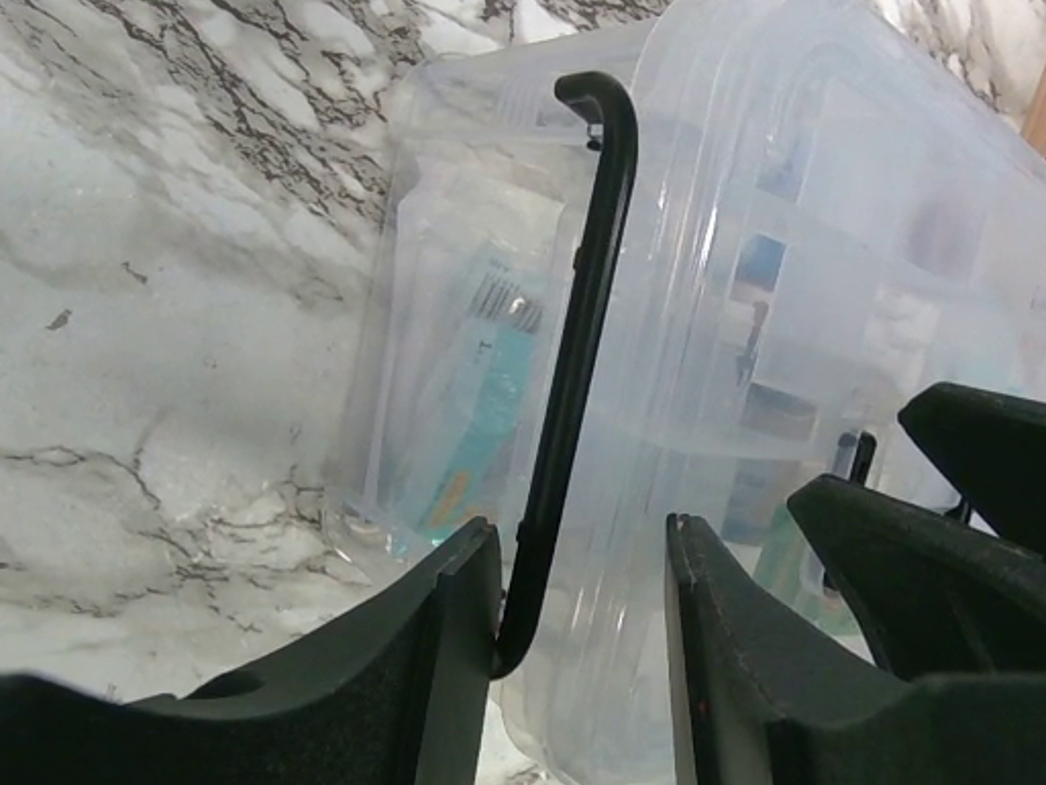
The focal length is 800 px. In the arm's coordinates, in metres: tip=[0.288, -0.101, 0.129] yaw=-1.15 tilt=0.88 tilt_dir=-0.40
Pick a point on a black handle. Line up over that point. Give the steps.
Black handle: pixel (596, 96)
Where the gripper would land: (580, 534)
Offset right in the picture ≈ 0.010 m
Offset up in the picture ≈ 0.076 m
Picture right, in the arm's axes = (cos(yaw), sin(yaw)) = (cos(-1.15), sin(-1.15)) = (0.408, -0.913)
Picture up, in the arm's axes = (-sin(yaw), cos(yaw)) = (0.913, 0.408)
Move = offset right × picture right + offset up × picture up = 0.010 × (0.408, -0.913) + 0.076 × (0.913, 0.408) = (0.073, 0.022) m
Goal = tip + move = (0.288, -0.101) + (0.073, 0.022) = (0.361, -0.079) m
Length of the move = √(0.073² + 0.022²) = 0.076 m
Lined up before the move (within 0.02 m)? 0.076 ≥ 0.02, so no
